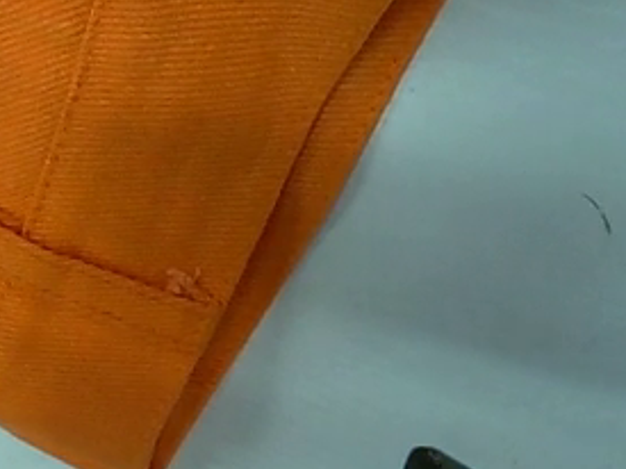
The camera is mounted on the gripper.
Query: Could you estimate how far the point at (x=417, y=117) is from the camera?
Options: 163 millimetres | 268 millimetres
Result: 163 millimetres
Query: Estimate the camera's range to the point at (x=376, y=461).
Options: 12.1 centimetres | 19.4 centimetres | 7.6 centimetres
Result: 19.4 centimetres
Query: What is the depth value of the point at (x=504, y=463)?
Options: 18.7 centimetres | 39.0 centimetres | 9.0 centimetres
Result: 18.7 centimetres
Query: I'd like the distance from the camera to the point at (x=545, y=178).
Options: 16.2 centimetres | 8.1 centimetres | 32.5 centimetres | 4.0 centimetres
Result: 16.2 centimetres
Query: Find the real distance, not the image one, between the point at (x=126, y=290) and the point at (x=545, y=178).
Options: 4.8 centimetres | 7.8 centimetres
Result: 7.8 centimetres
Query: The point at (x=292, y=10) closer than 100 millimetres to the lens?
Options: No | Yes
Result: No
